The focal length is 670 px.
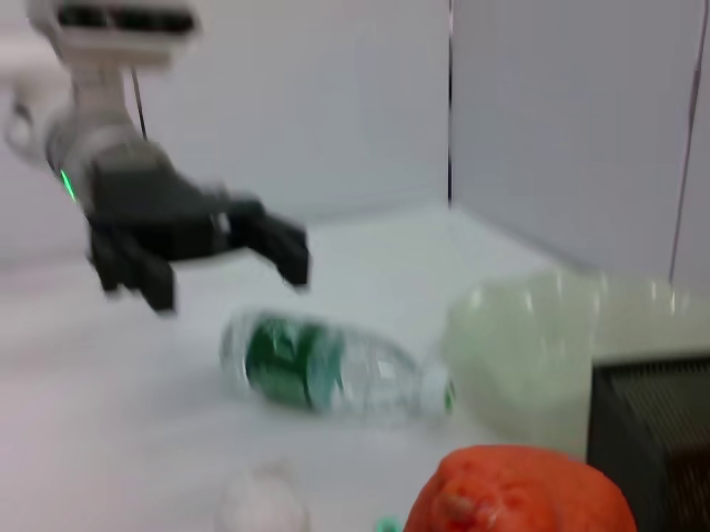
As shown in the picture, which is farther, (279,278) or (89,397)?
(279,278)

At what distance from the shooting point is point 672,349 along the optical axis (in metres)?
0.505

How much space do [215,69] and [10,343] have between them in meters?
0.395

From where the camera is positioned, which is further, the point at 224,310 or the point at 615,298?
the point at 224,310

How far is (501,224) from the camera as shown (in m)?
0.858

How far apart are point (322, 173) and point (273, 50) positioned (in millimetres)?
168

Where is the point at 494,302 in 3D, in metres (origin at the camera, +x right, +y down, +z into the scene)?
(0.107, 0.028, 0.545)

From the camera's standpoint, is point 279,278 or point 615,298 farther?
point 279,278

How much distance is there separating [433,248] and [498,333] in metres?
0.282

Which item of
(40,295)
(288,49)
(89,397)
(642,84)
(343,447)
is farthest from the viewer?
(288,49)

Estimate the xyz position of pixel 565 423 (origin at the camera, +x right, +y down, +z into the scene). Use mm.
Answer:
(119, 92, 398)

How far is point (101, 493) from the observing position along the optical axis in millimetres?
420

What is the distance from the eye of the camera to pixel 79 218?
32.61 inches

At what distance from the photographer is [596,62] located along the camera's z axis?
653mm

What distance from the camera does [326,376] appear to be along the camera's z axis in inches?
18.31

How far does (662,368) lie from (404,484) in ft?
0.564

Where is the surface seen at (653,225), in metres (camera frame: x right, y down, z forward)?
(0.267, -0.039, 0.621)

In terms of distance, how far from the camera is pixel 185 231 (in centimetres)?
36.4

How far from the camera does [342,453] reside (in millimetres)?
447

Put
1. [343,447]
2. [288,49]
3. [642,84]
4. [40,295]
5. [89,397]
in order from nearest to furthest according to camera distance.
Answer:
[343,447], [89,397], [642,84], [40,295], [288,49]

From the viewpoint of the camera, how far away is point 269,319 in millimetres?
503

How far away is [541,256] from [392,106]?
0.295 m

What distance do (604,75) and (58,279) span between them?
0.615 m
